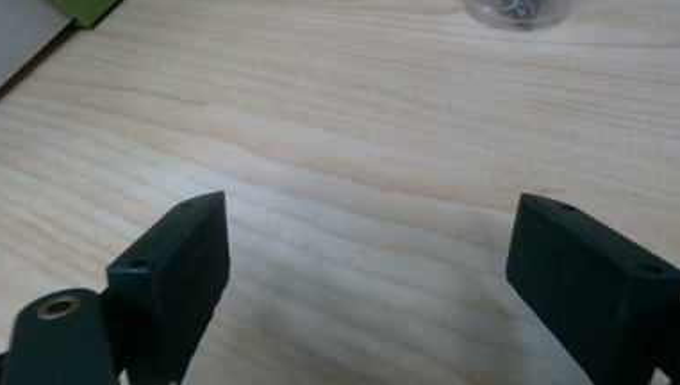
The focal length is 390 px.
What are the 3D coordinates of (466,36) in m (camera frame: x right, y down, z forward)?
(0.057, -0.070, 0.177)

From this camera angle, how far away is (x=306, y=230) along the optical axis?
0.124 metres

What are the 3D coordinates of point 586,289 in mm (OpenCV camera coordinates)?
(45, 18, 72)

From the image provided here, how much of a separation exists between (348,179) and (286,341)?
5.7 centimetres

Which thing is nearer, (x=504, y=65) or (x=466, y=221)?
(x=466, y=221)

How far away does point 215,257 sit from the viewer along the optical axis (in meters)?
0.087

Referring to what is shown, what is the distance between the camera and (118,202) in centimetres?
13.5

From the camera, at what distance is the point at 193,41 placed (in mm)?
187

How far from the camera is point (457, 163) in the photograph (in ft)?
0.448

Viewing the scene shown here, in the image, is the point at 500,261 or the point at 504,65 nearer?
the point at 500,261

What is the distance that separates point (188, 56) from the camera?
0.181 m

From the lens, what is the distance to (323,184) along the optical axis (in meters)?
0.134

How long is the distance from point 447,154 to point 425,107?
0.95 inches

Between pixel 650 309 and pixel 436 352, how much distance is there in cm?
5.1

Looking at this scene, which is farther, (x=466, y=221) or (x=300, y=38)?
(x=300, y=38)

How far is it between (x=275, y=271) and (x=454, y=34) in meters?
0.134

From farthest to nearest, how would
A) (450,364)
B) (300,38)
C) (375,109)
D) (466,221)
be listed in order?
(300,38), (375,109), (466,221), (450,364)

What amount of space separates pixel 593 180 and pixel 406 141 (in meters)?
0.063

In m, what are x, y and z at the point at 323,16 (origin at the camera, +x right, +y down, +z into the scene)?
(-0.008, -0.087, 0.193)

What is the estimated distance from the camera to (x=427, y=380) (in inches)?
3.87

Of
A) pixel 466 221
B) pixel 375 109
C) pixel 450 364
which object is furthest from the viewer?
pixel 375 109

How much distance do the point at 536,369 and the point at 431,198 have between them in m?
0.056

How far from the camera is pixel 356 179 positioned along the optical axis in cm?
13.5
